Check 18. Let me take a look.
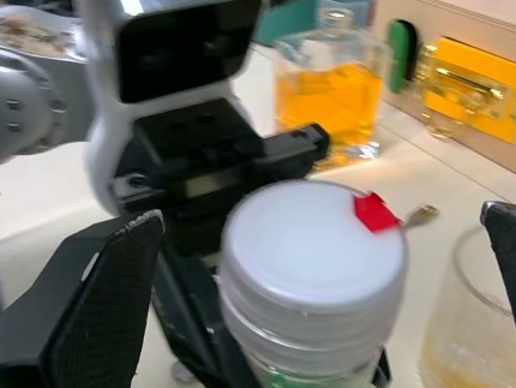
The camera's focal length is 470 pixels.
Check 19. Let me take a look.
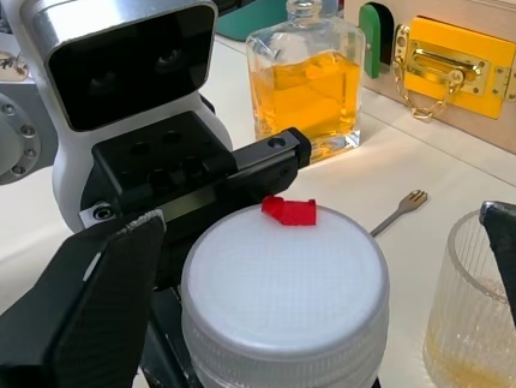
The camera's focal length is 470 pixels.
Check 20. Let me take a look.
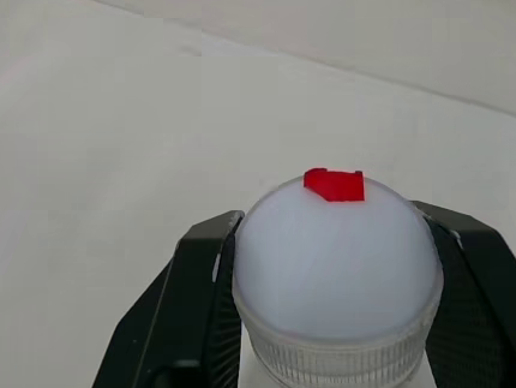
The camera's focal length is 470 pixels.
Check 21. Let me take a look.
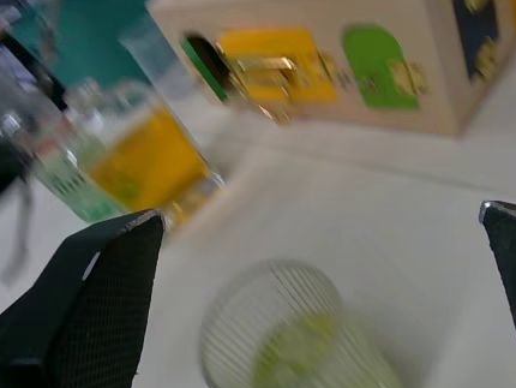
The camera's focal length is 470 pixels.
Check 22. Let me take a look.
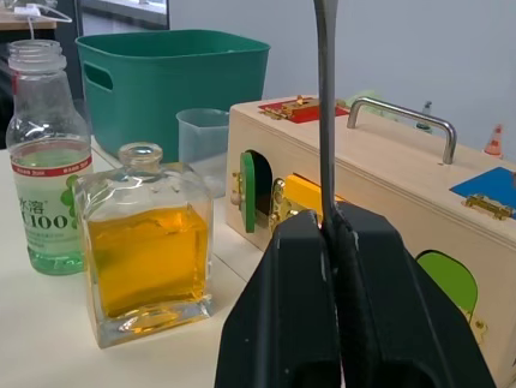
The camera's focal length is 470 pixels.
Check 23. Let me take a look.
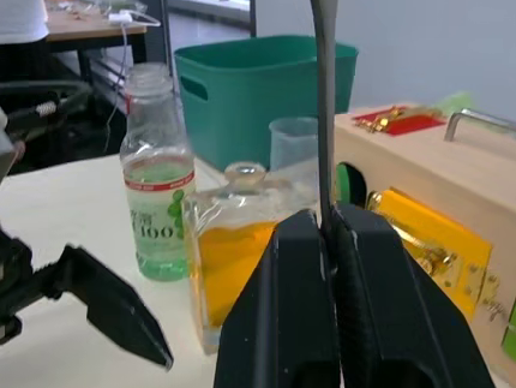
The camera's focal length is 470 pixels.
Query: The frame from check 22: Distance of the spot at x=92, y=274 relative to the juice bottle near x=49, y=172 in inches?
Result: Approximately 4.1 in.
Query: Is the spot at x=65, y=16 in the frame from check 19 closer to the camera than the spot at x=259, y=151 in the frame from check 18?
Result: Yes.
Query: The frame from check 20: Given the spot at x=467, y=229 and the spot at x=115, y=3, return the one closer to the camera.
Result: The spot at x=467, y=229.
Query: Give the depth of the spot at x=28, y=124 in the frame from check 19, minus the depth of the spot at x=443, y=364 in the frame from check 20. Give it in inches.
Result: 5.2 in.
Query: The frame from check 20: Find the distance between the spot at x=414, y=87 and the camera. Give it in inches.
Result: Approximately 9.5 in.
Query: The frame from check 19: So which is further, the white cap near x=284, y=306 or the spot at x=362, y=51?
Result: The spot at x=362, y=51.
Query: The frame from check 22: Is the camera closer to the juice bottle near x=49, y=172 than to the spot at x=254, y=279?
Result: No.
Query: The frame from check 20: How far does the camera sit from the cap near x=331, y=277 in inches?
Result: Approximately 2.8 in.
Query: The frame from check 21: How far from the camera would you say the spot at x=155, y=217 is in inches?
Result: Approximately 3.8 in.
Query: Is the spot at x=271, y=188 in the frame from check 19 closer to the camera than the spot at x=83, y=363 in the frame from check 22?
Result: Yes.
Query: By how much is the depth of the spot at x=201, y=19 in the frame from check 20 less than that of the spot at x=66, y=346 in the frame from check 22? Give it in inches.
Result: 2.9 in.
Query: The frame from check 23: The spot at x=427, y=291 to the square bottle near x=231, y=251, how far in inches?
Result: Approximately 10.8 in.
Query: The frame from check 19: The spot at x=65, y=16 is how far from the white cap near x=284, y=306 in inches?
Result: Approximately 2.9 in.
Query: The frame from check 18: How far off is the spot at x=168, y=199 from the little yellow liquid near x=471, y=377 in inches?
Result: Approximately 7.3 in.
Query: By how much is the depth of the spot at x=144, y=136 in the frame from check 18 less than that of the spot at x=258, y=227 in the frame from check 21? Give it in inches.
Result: 9.4 in.
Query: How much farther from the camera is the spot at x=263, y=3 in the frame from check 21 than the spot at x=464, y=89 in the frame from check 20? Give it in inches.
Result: 5.0 in.
